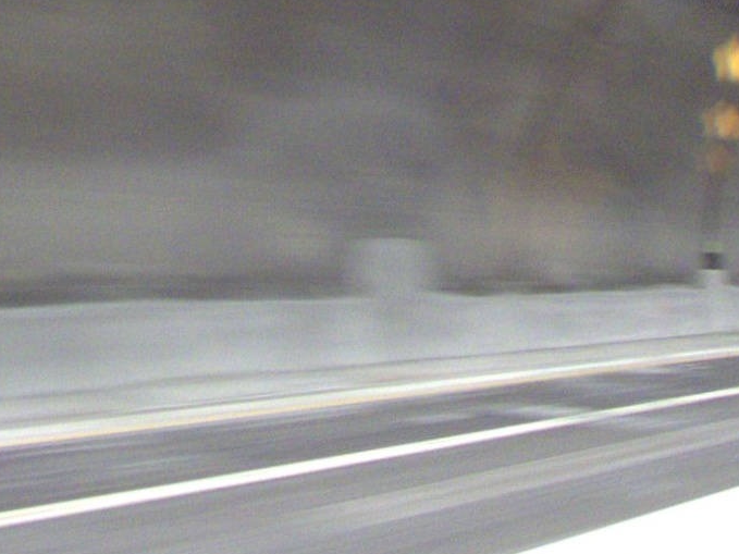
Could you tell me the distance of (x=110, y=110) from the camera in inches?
434

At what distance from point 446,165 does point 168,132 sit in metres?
5.06

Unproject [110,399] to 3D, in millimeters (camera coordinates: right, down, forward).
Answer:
(-2481, 1140, 10131)

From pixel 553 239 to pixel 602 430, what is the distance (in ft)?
26.7

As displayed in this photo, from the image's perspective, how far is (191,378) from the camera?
11756mm

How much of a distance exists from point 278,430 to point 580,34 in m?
9.36

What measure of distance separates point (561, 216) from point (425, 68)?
14.7 feet

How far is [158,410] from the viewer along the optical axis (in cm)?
979

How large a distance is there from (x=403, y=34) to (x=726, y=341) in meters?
9.00

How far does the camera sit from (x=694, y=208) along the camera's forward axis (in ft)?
70.9

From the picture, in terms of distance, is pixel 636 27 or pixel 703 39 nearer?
pixel 636 27

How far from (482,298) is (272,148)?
4644 mm

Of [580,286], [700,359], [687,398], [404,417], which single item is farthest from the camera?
[580,286]

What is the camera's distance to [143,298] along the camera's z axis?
37.6ft

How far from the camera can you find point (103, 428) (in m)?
9.14

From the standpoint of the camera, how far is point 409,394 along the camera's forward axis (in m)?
12.0

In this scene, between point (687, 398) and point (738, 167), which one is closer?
point (687, 398)

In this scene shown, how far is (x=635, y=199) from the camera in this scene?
19.8 meters

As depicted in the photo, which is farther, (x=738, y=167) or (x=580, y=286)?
(x=738, y=167)

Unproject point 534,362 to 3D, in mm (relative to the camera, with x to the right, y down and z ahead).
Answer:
(2136, 1101, 14994)

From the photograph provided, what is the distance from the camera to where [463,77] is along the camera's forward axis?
15.1 metres

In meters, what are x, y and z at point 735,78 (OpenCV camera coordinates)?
(6.41, -3.41, 20.58)

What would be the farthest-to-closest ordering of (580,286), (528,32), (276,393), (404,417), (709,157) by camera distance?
(709,157) → (580,286) → (528,32) → (276,393) → (404,417)
